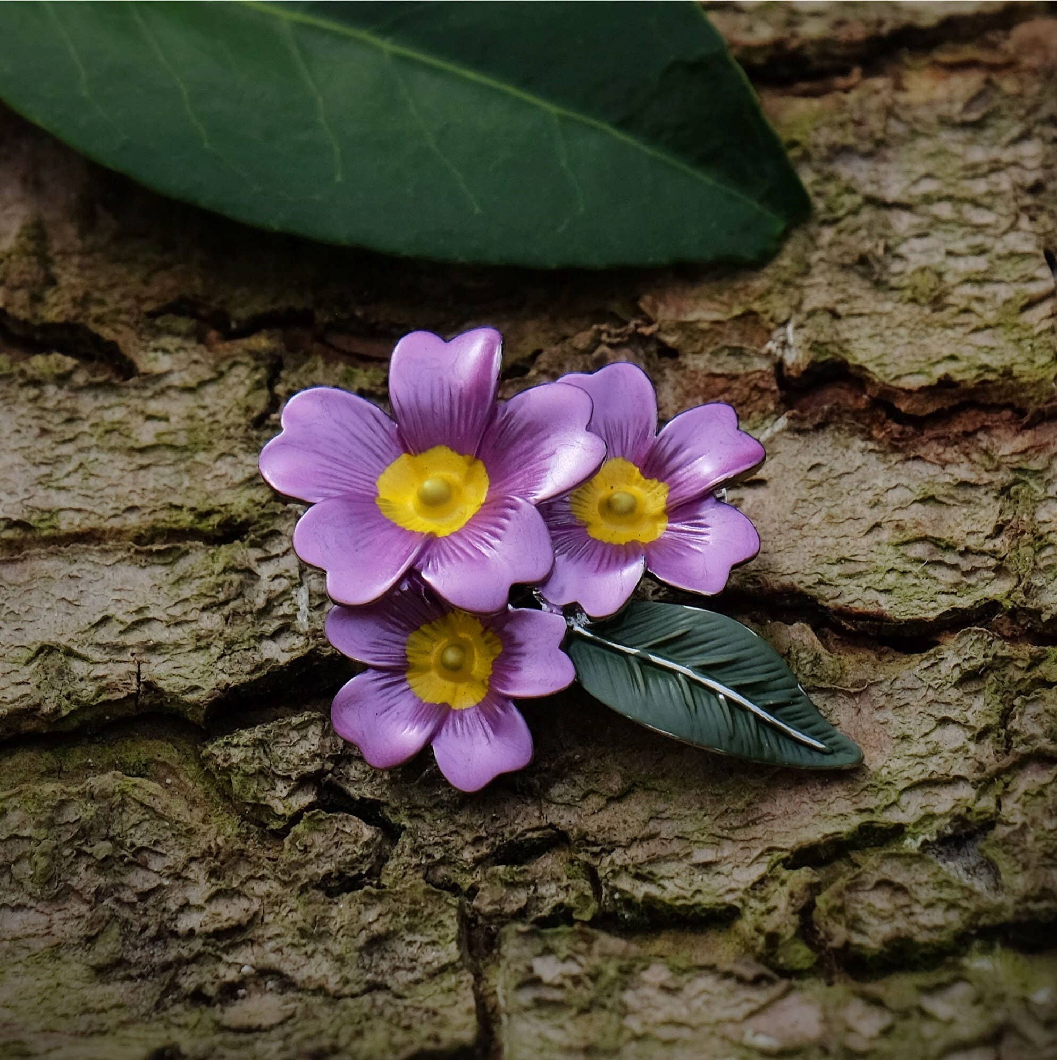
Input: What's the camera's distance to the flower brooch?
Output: Relative to the camera, the flower brooch sits at a depth of 11.8 cm.
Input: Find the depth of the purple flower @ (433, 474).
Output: The camera depth at the purple flower @ (433, 474) is 12.5 cm.
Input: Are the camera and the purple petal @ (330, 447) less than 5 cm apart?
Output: no
